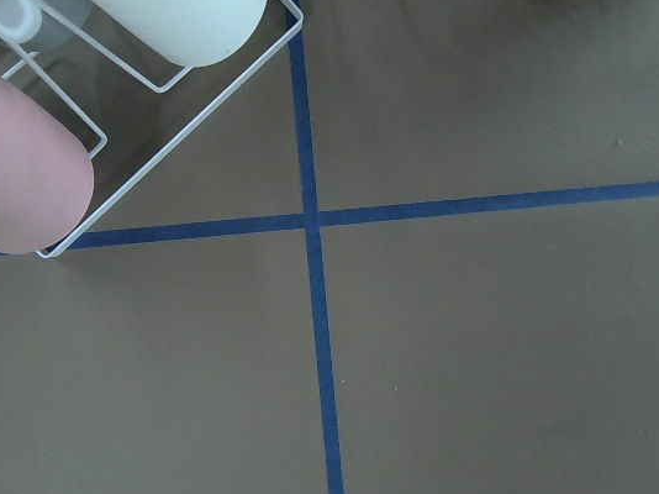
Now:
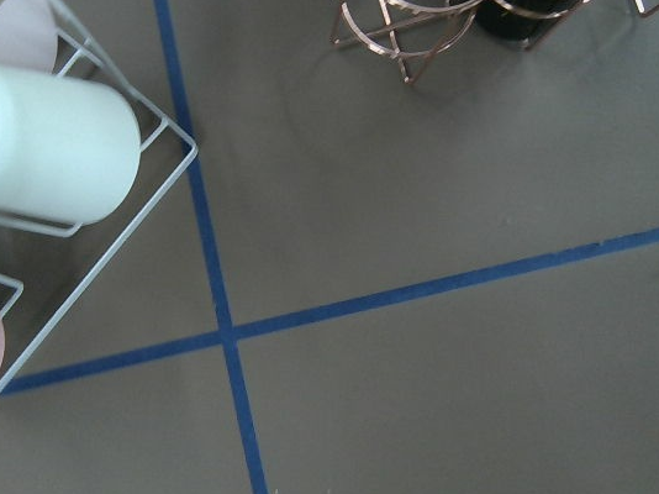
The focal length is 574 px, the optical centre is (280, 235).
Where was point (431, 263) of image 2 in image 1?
[531, 175]
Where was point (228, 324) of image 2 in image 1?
[314, 208]
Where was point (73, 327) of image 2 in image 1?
[153, 191]
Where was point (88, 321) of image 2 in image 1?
[169, 187]
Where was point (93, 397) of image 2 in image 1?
[165, 264]
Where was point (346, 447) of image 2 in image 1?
[417, 350]
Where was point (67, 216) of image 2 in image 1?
[185, 49]
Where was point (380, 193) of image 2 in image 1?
[489, 94]
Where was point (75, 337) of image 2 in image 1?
[154, 202]
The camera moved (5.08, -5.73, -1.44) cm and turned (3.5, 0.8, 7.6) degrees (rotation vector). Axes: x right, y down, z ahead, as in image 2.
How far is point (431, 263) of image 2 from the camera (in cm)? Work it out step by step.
Match in image 1: (531, 175)
Lens distortion: small
Without the rotation = (531, 175) rotated by (-3.5, -0.8, -7.6) degrees = (512, 179)
Parallax in y = 179 - 263 = -84 px
Pixels from centre = 179 - 235 = -56 px
Depth = (focal length * move down - pixels from centre * move ahead) / parallax = (574 * (-5.73) - (-56) * (-1.44)) / (-84) = (-3289.02 - 80.64) / (-84) = -3369.66 / (-84) = 40.1 cm
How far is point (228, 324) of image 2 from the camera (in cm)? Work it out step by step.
Match in image 1: (314, 208)
Lens distortion: small
Without the rotation = (314, 208) rotated by (-3.5, -0.8, -7.6) degrees = (304, 239)
Parallax in y = 239 - 324 = -85 px
Pixels from centre = 239 - 235 = 4 px
Depth = (focal length * move down - pixels from centre * move ahead) / parallax = (574 * (-5.73) - 4 * (-1.44)) / (-85) = (-3289.02 - (-5.76)) / (-85) = -3283.26 / (-85) = 38.6 cm
